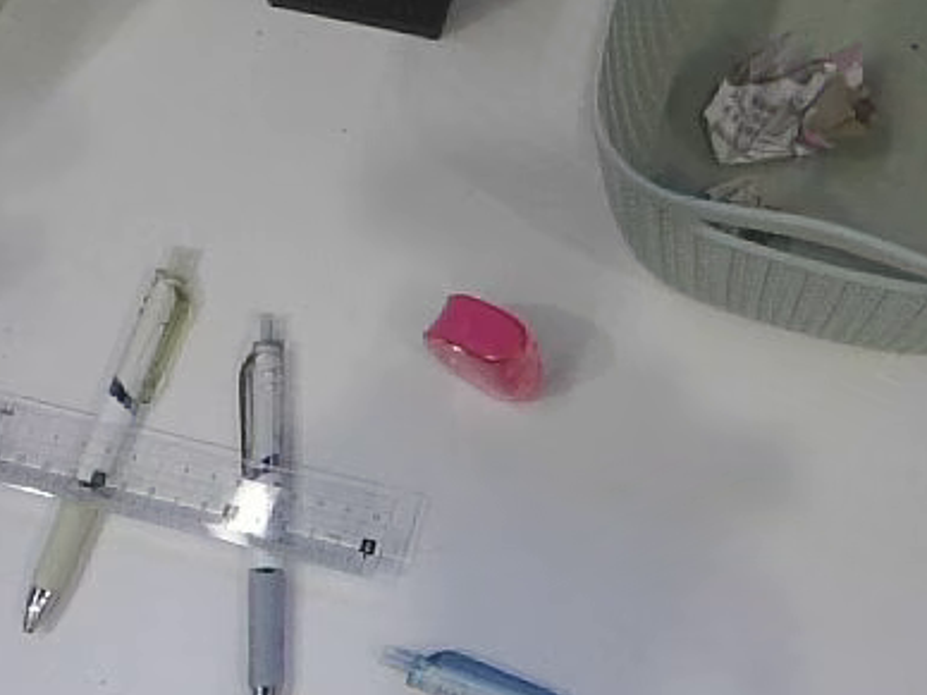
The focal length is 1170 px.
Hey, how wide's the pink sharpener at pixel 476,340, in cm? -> 4.1 cm.
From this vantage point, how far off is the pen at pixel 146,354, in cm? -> 42.4 cm.
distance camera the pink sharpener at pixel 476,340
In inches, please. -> 14.9 in.
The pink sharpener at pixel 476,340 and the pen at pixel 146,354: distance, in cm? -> 12.7 cm.
